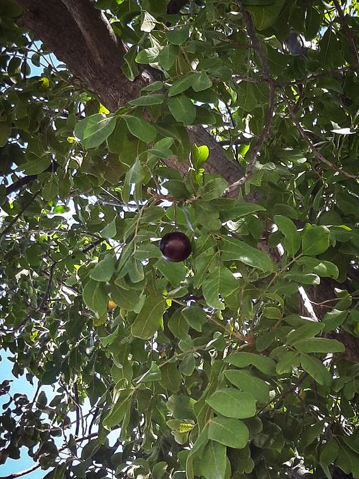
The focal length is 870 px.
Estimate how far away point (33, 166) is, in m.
1.402
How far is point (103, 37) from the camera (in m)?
1.281
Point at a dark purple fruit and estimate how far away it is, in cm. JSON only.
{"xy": [176, 247], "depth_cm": 98.0}
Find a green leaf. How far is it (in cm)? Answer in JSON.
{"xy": [232, 403], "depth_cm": 94.4}
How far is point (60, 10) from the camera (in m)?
1.330
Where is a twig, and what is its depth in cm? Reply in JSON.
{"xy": [256, 146], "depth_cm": 108.0}
